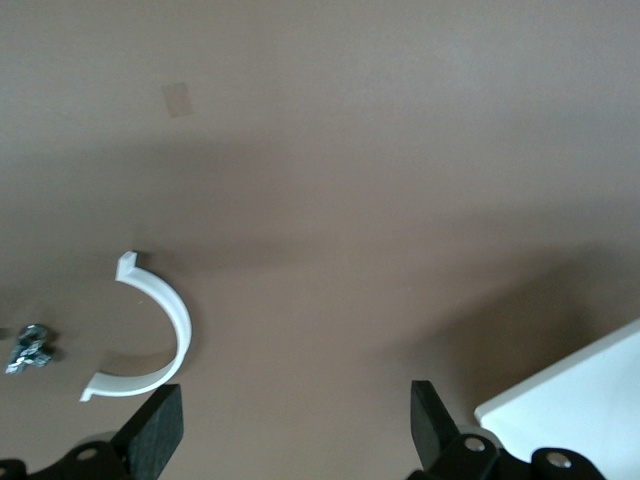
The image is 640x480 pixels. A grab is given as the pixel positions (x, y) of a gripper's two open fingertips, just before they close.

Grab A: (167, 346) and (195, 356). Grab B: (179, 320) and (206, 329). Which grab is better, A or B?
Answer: A

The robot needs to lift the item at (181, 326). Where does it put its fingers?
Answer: [[170, 343], [196, 351]]

